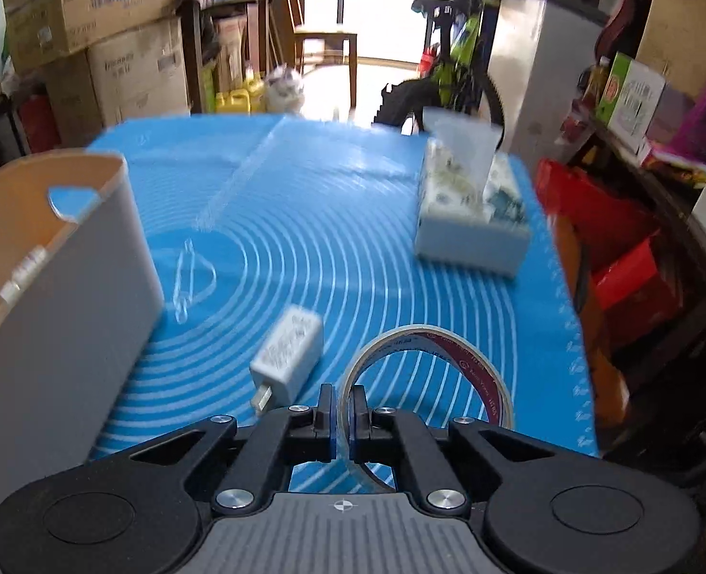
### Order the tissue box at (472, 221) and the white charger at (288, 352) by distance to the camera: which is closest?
white charger

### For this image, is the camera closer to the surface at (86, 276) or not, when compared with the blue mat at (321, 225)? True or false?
true

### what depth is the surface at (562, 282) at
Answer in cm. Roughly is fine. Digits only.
29

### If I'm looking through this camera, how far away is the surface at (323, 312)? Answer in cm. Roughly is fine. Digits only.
25

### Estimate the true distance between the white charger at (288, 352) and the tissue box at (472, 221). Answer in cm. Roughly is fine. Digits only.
17

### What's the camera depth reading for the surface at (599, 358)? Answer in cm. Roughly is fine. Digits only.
54

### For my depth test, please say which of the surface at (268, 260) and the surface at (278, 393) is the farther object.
surface at (268, 260)

